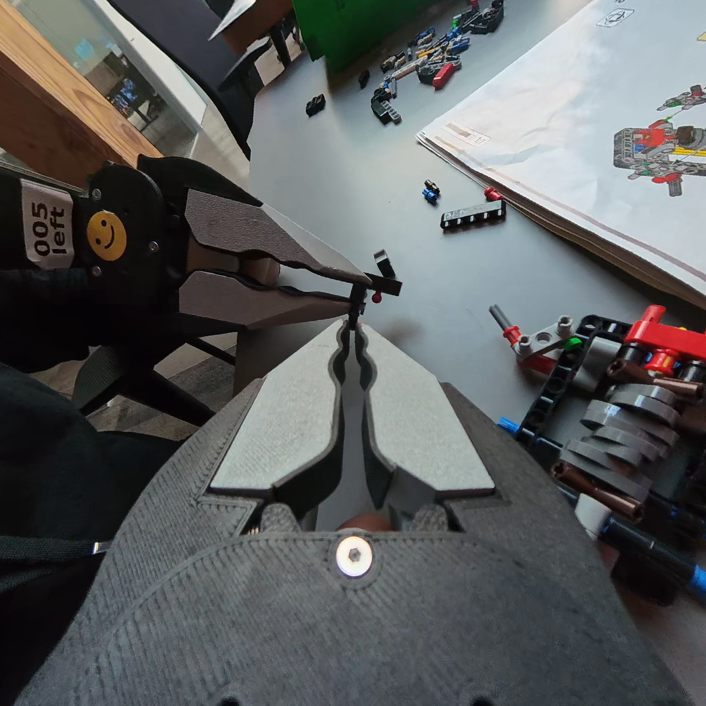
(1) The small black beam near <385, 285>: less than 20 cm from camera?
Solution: yes
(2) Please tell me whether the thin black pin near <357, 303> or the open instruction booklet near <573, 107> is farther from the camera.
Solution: open instruction booklet
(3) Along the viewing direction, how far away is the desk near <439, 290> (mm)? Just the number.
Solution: 184
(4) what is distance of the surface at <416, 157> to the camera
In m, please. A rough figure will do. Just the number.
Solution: 0.25
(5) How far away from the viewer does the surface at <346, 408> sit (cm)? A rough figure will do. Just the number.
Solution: 18
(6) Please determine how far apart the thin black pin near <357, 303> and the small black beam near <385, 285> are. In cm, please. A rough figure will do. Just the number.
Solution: 2
